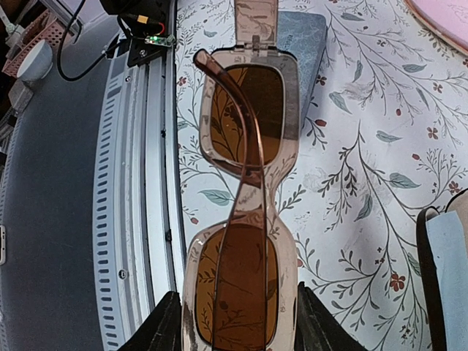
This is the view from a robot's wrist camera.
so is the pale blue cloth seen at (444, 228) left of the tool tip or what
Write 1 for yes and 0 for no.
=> 0
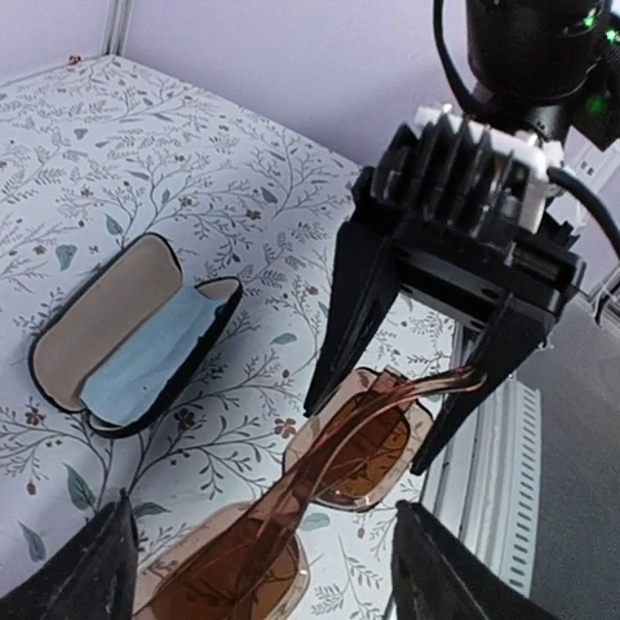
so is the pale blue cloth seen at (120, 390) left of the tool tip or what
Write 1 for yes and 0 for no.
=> 1
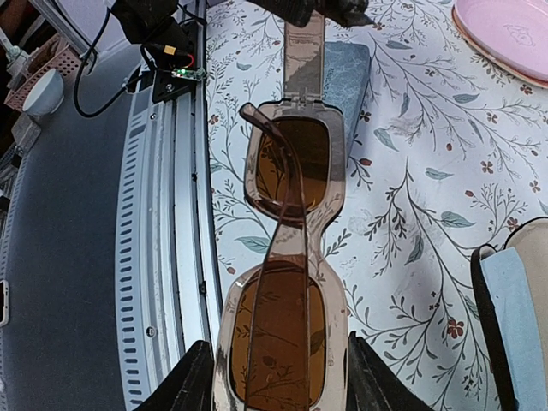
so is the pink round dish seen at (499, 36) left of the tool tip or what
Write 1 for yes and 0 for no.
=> 0
